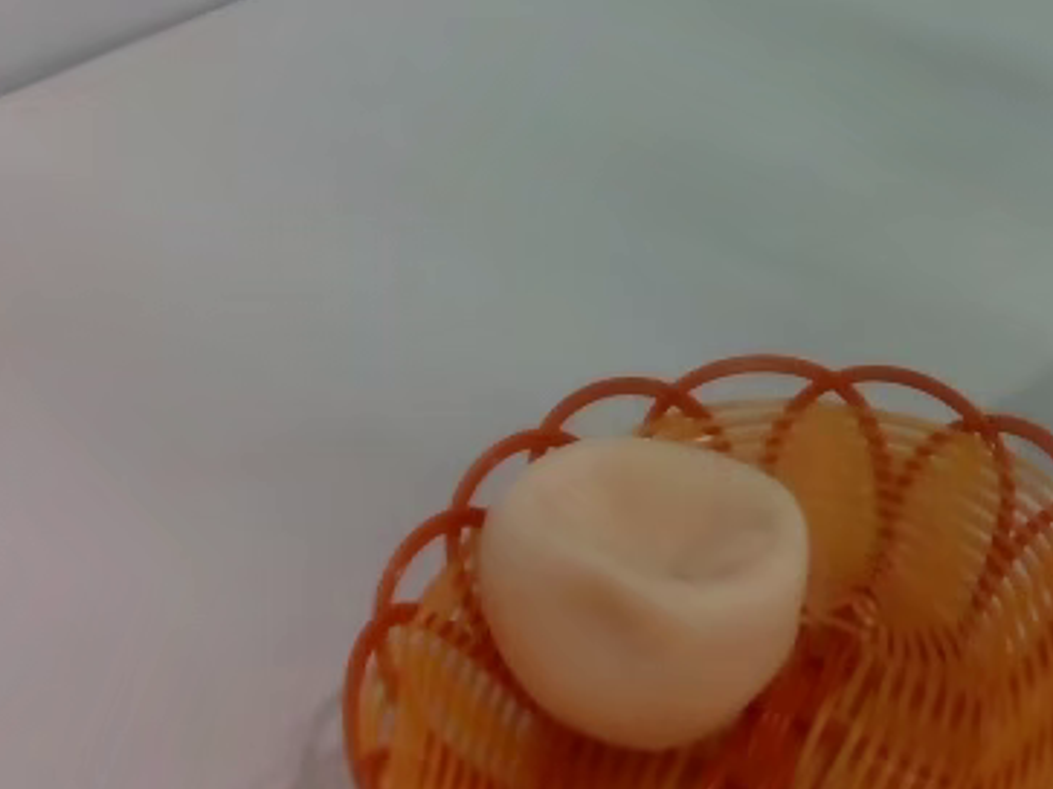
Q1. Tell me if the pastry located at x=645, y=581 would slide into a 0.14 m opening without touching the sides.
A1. Yes

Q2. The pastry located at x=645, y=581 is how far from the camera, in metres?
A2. About 0.315 m.

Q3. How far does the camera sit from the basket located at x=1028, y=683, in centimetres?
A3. That's 34.2 cm.

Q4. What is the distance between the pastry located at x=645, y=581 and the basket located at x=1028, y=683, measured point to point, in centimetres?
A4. I'd say 8.1 cm.

